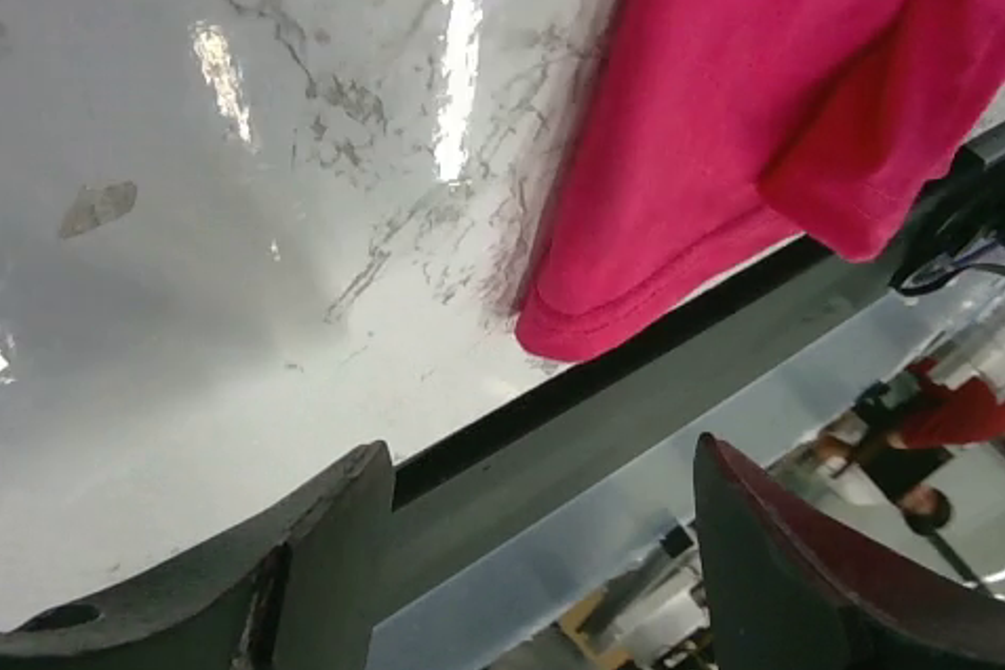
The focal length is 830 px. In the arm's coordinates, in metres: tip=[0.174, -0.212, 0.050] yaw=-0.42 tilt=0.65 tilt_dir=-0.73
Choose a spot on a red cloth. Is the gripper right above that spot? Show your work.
Red cloth: pixel (835, 1)
Going straight down, the gripper lands at: (412, 292)
Offset right in the image ≈ 0.096 m
Offset up in the image ≈ 0.031 m
Image right, in the arm's axes = (cos(yaw), sin(yaw)) = (cos(-0.42), sin(-0.42)) = (0.913, -0.408)
Image up, in the arm's axes = (-sin(yaw), cos(yaw)) = (0.408, 0.913)
Move = offset right × image right + offset up × image up = 0.096 × (0.913, -0.408) + 0.031 × (0.408, 0.913) = (0.100, -0.011) m
Target = tip + move = (0.174, -0.212) + (0.100, -0.011) = (0.274, -0.223) m
Distance to move = √(0.100² + (-0.011)²) = 0.101 m
Lined up (within 0.02 m)? 0.101 ≥ 0.02, so no
